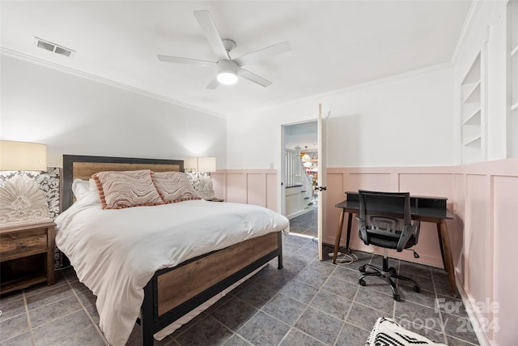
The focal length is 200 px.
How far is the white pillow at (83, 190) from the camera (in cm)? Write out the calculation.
Edges: (71, 188), (95, 188)
Actual span ≈ 30.5 cm
Span in the image = 95 - 71 = 24 px
Depth = focal length × actual span / span in the image = 200 × 30.5 / 24 = 254.2 cm
